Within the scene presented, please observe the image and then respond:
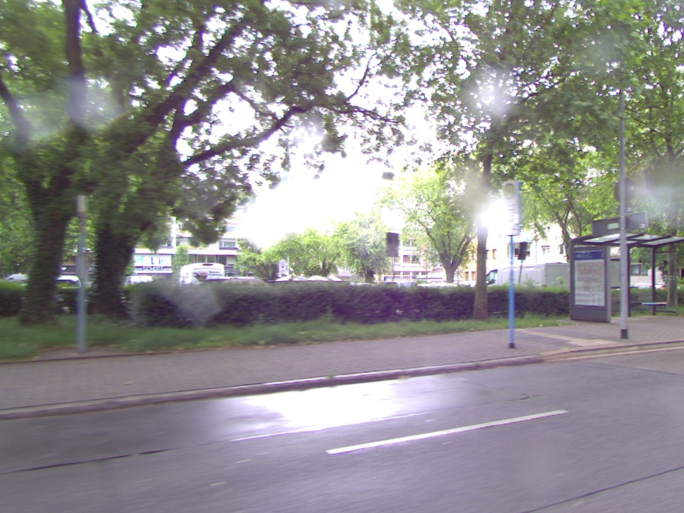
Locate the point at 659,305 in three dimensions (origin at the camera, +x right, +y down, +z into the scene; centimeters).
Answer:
(1222, 179, 1939)

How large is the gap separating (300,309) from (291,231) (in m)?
65.2

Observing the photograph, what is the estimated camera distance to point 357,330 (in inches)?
489

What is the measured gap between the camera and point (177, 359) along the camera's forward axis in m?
9.39

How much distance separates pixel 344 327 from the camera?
1253cm

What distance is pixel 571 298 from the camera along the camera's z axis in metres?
17.1

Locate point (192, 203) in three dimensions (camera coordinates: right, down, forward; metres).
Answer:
(-5.79, -1.98, 21.48)

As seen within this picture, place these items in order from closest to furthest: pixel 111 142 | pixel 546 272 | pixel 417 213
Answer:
pixel 111 142 → pixel 546 272 → pixel 417 213

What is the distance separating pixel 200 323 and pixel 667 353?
34.6 feet

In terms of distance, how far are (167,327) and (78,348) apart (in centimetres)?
165

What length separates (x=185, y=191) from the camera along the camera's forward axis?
68.4 ft

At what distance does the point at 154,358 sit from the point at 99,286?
8.72 m

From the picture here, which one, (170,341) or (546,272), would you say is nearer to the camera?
(170,341)

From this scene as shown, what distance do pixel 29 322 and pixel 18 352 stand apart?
13.2 ft

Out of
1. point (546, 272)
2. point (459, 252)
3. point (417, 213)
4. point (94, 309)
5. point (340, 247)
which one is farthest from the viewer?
point (340, 247)

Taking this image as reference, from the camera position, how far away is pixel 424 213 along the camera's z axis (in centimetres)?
4624

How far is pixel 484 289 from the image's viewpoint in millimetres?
17920

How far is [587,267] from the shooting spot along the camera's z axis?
1661cm

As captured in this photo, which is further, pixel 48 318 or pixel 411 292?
pixel 411 292

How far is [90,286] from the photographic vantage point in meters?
17.2

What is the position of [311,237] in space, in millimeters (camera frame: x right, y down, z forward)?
(-4230, -2532, 76039)

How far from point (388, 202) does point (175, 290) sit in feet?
125

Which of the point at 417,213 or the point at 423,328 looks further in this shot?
the point at 417,213
